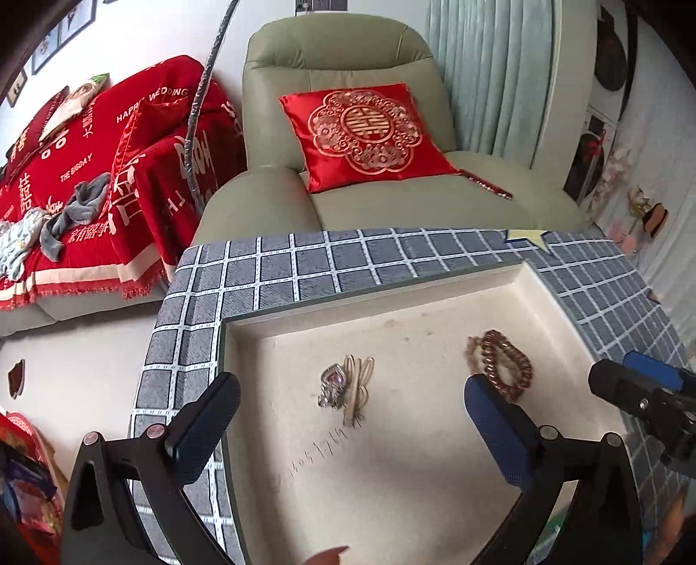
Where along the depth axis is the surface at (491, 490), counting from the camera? 129 millimeters
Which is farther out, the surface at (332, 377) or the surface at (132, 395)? the surface at (132, 395)
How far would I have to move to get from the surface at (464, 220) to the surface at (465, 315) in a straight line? 349 millimeters
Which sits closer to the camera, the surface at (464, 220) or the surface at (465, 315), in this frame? the surface at (465, 315)
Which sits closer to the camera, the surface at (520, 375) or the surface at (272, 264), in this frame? the surface at (520, 375)
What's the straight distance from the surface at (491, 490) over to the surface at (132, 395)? 1062 millimeters
